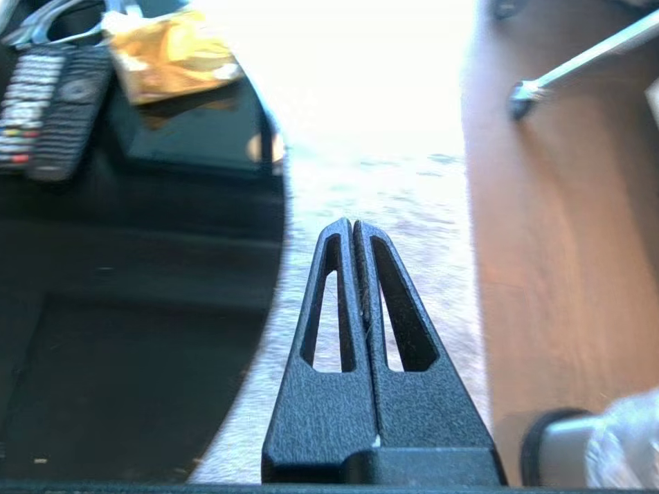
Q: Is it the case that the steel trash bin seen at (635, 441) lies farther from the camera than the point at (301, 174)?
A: nope
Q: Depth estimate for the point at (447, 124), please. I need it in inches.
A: around 46.1 in
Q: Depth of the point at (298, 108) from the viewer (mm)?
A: around 1141 mm
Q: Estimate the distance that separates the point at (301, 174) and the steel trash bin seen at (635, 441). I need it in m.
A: around 0.786 m
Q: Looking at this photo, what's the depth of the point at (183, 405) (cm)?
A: around 38.2 cm
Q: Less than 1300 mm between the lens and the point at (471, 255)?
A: yep
